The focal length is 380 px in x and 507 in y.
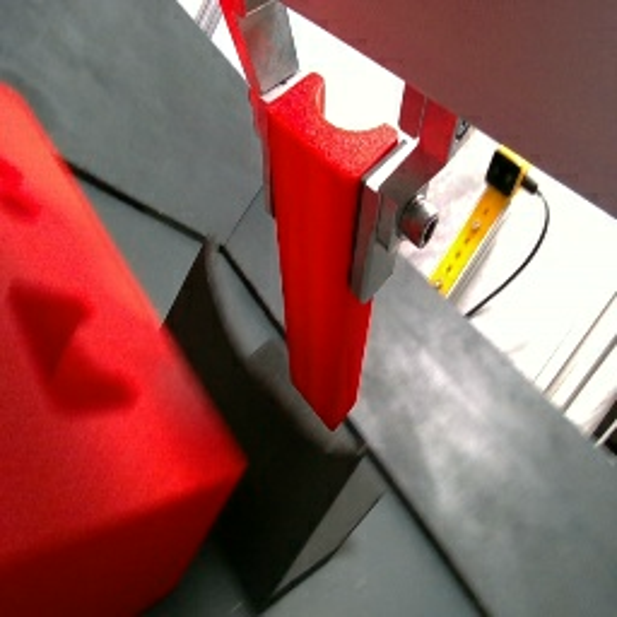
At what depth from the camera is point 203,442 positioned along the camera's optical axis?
0.128 meters

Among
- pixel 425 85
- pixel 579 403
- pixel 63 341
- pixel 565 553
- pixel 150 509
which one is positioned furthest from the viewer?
pixel 579 403

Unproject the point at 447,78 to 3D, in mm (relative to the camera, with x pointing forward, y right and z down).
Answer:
(68, 27, -32)

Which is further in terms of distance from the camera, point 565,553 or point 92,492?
point 565,553

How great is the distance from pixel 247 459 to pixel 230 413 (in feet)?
0.062

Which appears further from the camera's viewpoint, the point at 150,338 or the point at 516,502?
the point at 516,502

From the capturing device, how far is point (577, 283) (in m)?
0.505

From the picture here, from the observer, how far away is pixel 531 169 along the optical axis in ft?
1.788

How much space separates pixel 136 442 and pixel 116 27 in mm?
394

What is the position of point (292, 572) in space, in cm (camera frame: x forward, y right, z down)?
(18.3, -0.4, 9.6)

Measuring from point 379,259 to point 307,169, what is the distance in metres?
0.031

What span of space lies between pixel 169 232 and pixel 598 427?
0.544 metres

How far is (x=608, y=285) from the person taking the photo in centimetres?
46.8

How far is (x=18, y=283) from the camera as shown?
11.6cm

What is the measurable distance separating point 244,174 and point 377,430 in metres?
0.331

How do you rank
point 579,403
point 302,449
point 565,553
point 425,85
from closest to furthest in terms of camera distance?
point 425,85
point 302,449
point 565,553
point 579,403

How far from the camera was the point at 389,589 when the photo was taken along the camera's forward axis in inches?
9.60

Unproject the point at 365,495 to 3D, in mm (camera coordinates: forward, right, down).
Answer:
(238, 40, 87)

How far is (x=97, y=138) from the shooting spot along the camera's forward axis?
14.20 inches

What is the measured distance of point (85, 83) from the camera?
35.2 cm

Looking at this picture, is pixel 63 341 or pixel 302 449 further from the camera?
pixel 302 449

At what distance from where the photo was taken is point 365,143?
0.111m

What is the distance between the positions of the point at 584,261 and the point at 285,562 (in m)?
0.537
